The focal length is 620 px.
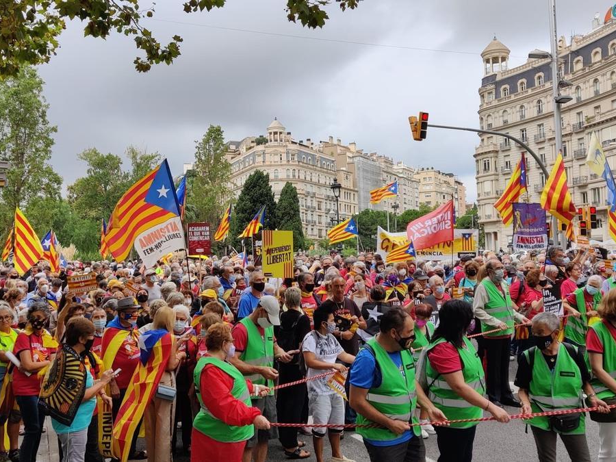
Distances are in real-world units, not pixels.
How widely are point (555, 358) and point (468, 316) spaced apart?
1.07 m

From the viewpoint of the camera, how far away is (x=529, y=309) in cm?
939

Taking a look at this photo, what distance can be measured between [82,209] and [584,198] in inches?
2272

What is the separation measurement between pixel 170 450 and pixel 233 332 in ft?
4.19

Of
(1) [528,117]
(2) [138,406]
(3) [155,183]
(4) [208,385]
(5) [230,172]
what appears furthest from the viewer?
(1) [528,117]

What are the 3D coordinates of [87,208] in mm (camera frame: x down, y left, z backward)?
(-2614, 25483, -70496)

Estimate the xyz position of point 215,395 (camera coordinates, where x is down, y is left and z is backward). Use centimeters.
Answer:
(115, 64, -429)

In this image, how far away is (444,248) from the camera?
1745cm

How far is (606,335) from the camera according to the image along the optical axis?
5176 mm

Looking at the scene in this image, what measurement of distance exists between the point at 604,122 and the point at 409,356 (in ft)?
226

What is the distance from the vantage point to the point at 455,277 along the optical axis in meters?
12.9

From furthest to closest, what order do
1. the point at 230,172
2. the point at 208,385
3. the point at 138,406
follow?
the point at 230,172
the point at 138,406
the point at 208,385

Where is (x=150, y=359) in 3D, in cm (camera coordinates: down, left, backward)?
(118, 144, -560)

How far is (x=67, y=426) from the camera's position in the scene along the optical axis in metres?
4.93

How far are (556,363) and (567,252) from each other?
1268cm

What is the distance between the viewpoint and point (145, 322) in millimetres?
7759

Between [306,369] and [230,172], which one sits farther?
[230,172]

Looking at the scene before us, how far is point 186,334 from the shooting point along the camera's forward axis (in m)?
6.54

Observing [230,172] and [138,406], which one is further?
[230,172]

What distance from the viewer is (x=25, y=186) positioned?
126 ft

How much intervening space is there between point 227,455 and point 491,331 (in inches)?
201

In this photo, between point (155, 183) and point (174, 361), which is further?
point (155, 183)

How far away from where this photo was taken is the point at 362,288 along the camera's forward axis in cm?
866
